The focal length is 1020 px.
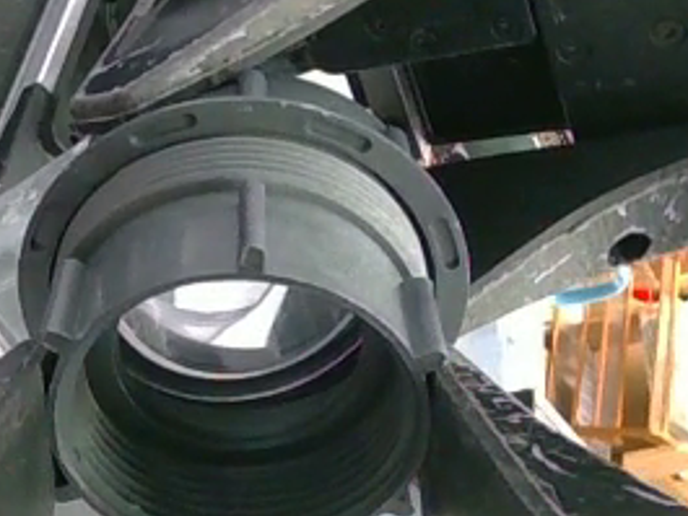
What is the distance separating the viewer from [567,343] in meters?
3.01

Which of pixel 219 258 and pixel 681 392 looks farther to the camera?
pixel 681 392

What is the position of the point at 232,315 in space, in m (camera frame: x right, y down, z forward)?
(-0.018, 0.009, 0.159)

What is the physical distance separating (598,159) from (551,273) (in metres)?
0.03

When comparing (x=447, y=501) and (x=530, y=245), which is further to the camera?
(x=530, y=245)

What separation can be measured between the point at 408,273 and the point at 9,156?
1.164 feet

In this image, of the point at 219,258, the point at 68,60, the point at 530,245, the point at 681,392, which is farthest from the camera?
the point at 681,392

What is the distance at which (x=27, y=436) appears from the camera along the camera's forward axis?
0.393 ft

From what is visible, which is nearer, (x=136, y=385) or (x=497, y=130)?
(x=136, y=385)

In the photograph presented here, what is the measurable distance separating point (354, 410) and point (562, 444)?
46 millimetres

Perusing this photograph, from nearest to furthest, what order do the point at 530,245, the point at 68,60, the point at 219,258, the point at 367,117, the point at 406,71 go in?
the point at 219,258, the point at 367,117, the point at 530,245, the point at 406,71, the point at 68,60

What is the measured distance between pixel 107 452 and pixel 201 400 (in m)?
0.02

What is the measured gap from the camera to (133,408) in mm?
149

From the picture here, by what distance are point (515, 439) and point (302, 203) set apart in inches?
1.70

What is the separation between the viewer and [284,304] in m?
0.16

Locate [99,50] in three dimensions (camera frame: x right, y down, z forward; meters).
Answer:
(-0.128, -0.109, 0.517)

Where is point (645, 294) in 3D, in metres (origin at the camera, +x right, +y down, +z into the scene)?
(0.846, 0.102, 2.962)

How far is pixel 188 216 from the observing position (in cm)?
12.8

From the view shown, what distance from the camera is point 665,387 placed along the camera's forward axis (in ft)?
8.66

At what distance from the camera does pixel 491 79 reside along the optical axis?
229mm

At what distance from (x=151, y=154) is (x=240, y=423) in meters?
0.04

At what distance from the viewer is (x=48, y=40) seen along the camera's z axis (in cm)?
49.4

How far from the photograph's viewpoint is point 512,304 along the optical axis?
0.646 feet
